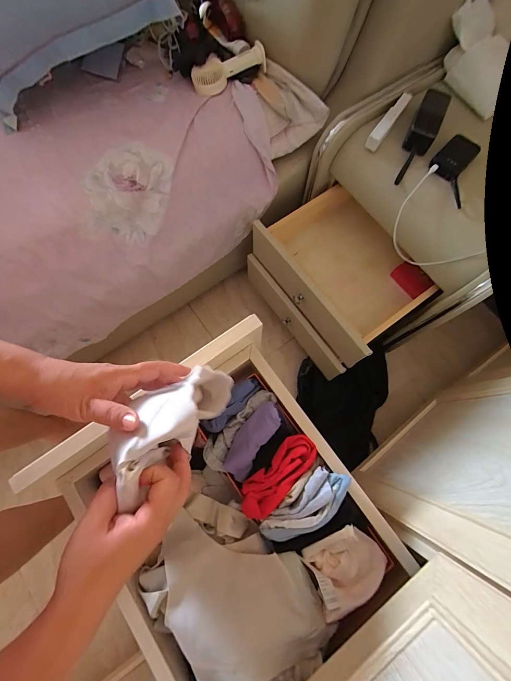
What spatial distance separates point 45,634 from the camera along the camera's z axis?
0.225 m

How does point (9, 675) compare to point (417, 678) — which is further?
point (417, 678)

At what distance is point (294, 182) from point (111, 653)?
128.5cm

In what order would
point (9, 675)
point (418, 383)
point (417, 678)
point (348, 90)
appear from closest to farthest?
point (9, 675)
point (417, 678)
point (348, 90)
point (418, 383)

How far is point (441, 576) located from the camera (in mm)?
342

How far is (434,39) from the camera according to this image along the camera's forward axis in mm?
641

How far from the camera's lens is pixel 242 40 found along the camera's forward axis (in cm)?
67.9

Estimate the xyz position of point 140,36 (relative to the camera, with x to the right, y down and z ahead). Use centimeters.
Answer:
(-25.5, -67.2, 67.5)

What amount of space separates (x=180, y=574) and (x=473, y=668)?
0.332 meters

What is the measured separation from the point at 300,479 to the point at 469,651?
9.29 inches

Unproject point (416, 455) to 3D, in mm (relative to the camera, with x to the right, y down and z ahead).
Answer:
(344, 247, 651)

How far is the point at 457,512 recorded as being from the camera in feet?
1.373

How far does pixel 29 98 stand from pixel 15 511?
0.900 metres

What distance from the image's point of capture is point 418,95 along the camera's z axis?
69.1cm

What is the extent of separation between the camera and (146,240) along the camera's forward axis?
68.3 cm

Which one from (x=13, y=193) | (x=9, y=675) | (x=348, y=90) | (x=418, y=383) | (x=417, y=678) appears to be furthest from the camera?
(x=418, y=383)

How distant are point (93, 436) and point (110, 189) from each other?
487mm

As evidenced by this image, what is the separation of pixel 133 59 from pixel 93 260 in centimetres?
48.3

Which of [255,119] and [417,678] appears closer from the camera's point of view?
[417,678]

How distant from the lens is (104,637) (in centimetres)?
78.7

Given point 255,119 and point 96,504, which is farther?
point 255,119

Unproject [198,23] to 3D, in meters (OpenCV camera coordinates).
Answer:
(-0.131, -0.726, 0.698)

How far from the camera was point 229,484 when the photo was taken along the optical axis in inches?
20.59
